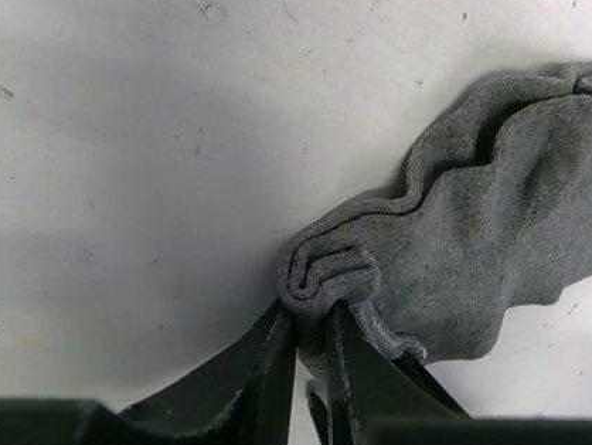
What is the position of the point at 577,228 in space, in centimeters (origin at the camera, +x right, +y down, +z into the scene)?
(9.7, 0.2, 18.5)

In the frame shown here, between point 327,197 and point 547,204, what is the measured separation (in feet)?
0.227

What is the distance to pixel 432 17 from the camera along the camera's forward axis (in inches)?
4.68

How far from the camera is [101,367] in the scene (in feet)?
0.435

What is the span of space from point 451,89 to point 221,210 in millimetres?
62

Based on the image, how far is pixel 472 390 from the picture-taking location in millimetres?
234

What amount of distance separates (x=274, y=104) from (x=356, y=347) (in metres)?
0.051

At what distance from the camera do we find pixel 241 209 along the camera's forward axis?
125 millimetres

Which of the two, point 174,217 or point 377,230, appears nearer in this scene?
point 174,217

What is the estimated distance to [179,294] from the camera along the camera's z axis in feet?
0.428

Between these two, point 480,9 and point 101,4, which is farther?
point 480,9

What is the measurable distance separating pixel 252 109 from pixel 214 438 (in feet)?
0.216

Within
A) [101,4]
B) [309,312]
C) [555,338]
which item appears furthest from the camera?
[555,338]

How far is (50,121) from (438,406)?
0.256ft

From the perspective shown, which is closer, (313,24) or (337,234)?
(313,24)

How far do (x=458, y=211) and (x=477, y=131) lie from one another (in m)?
0.022

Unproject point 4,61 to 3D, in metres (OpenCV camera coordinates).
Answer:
(-0.045, -0.025, 0.089)

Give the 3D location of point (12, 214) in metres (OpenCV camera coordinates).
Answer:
(-0.051, -0.001, 0.103)

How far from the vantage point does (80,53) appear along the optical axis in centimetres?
9.3

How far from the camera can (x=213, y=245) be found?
127 millimetres

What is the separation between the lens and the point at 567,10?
0.135m

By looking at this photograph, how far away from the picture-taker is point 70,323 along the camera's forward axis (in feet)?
0.400

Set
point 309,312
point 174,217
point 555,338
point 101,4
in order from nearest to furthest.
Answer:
point 101,4, point 174,217, point 309,312, point 555,338
